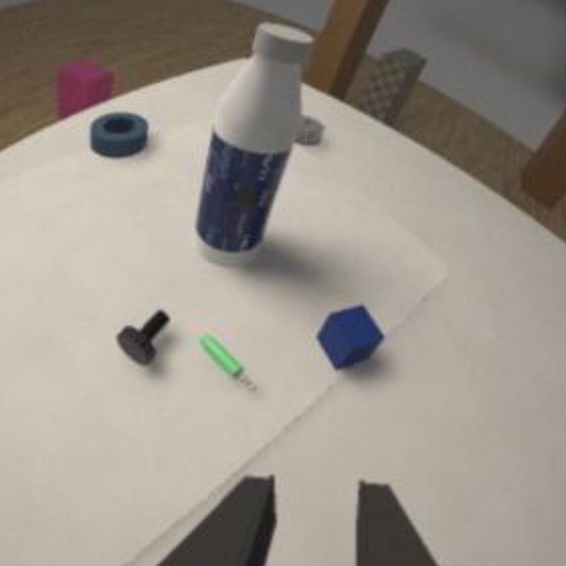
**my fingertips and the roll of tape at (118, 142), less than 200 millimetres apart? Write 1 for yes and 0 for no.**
0

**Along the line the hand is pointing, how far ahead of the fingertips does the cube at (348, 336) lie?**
The cube at (348, 336) is 15.9 centimetres ahead.

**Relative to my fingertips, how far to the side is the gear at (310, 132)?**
3.7 centimetres to the left or so.

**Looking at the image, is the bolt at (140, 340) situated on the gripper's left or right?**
Left!

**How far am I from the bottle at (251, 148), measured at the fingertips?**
roughly 18.3 centimetres

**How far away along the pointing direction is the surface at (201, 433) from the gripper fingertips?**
Still 10.6 centimetres.

